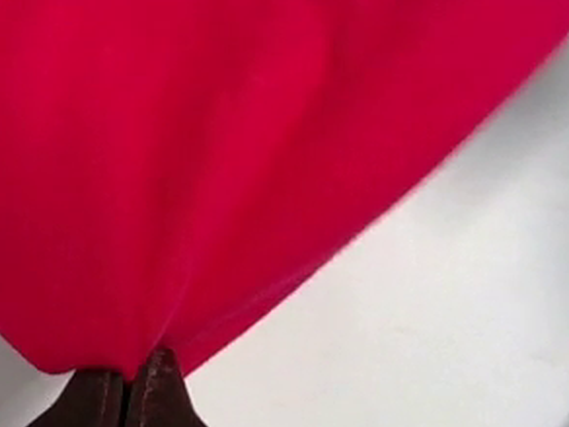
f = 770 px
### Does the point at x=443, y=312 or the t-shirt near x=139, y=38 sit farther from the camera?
the point at x=443, y=312

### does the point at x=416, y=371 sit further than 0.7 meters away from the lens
nope

